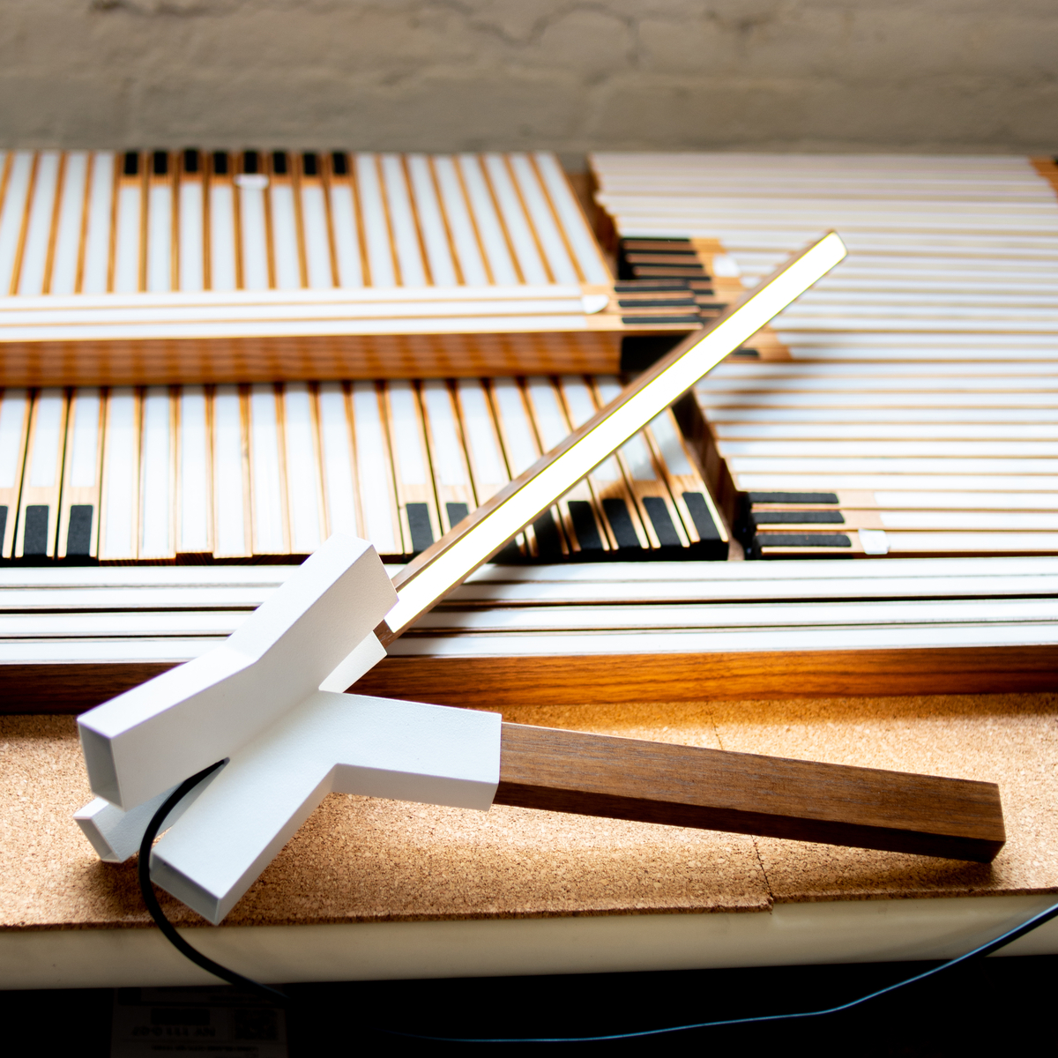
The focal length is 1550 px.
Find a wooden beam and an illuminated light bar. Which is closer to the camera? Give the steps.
Wooden beam: pixel (748, 795), depth ~ 75.5 cm
Illuminated light bar: pixel (597, 438), depth ~ 86.6 cm
Depths: 75.5 < 86.6
Closer to the camera: wooden beam
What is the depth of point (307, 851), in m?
0.79
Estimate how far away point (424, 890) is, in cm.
77.2
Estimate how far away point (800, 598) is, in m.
0.89
